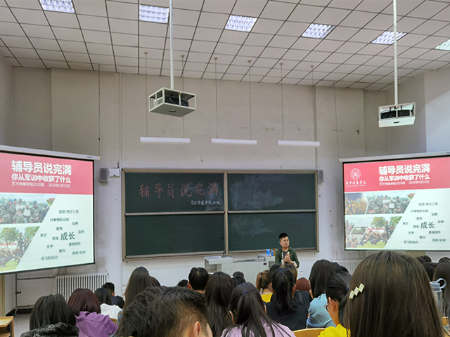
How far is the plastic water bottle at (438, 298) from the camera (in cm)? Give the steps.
Opposite edges: (431, 281), (442, 315)
Real size ≈ 17.5 cm
Size in pixels = √((442 − 431)² + (315 − 281)²) = 36 px
Focal length ≈ 350 px
Distance from the camera = focal length × real size / size in pixels = 350 × 17.5 / 36 = 170.1 cm
